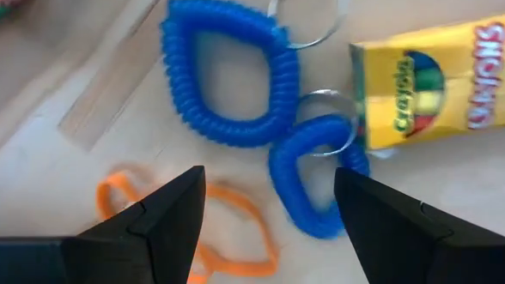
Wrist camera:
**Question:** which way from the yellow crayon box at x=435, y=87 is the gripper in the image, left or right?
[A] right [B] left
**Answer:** B

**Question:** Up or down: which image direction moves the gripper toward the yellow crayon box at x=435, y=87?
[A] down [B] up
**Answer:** B

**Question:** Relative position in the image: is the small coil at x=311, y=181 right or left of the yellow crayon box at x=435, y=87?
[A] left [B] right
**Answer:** A

